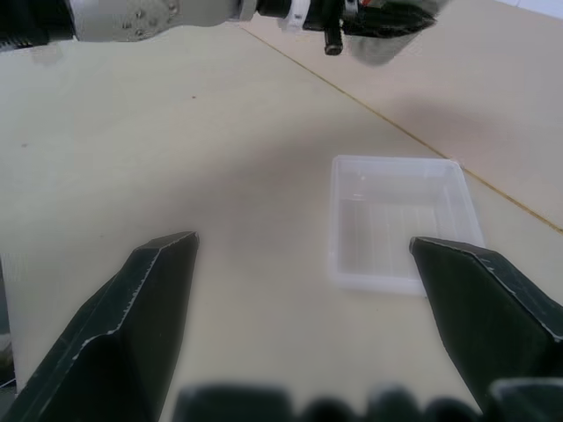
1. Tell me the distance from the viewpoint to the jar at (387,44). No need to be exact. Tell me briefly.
Close to 28 cm.
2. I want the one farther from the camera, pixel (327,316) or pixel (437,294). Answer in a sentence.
The farther one is pixel (327,316).
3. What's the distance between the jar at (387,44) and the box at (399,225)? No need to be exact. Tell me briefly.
approx 15 cm
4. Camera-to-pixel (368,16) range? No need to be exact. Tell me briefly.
Looks like 26 cm.
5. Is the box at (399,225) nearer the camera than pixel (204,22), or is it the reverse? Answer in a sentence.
It's pixel (204,22).
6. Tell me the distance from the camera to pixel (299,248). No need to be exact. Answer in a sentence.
It's roughly 28 cm from the lens.
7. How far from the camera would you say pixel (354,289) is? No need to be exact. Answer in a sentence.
I'd estimate 26 cm.
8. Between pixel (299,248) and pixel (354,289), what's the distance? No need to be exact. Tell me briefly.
About 5 cm apart.
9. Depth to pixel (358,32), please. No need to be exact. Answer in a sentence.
The camera is 27 cm from pixel (358,32).
